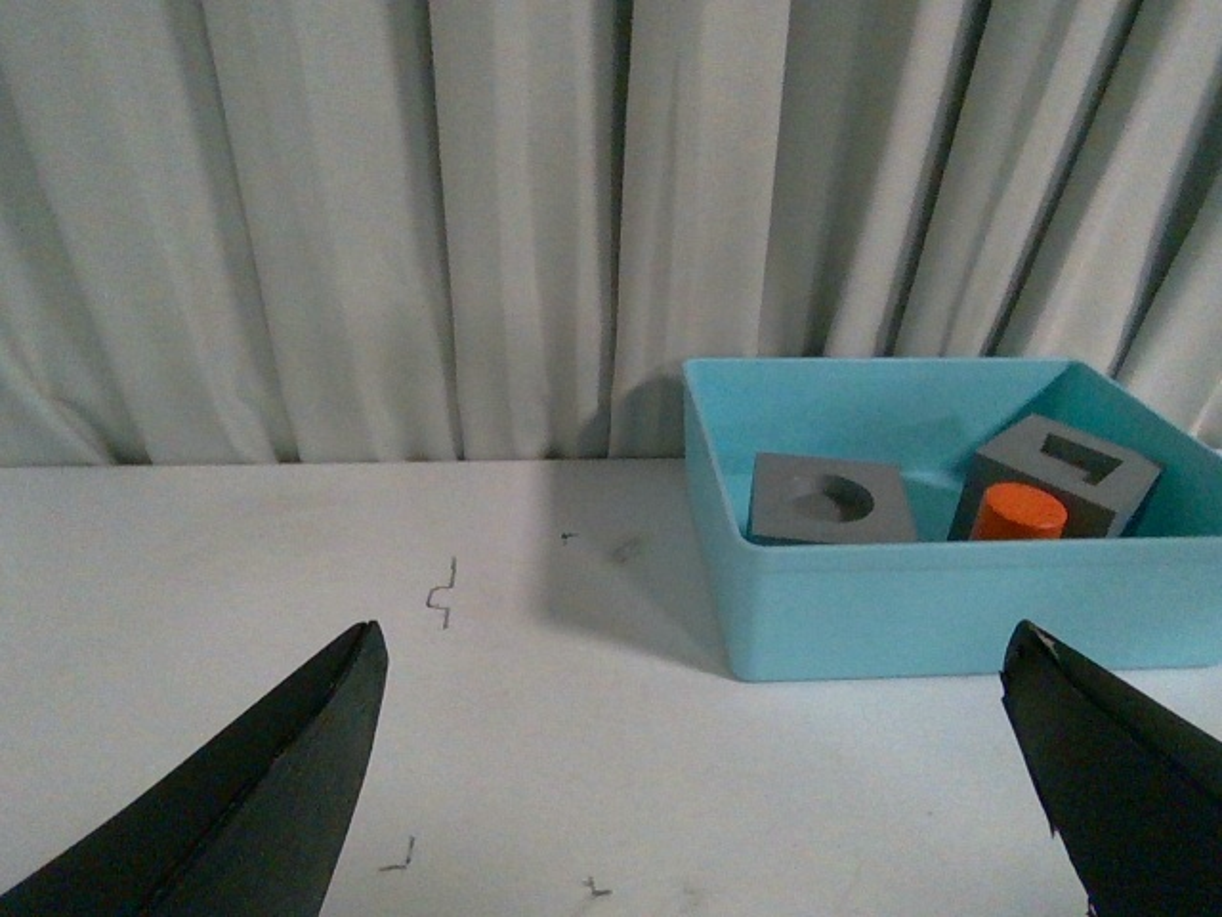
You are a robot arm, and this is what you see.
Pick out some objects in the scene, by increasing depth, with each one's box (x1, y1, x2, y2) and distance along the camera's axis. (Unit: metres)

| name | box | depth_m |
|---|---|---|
| orange cylinder | [970, 481, 1067, 541] | 0.439 |
| gray block with hole | [748, 453, 916, 544] | 0.457 |
| gray block with hole | [951, 415, 1161, 539] | 0.466 |

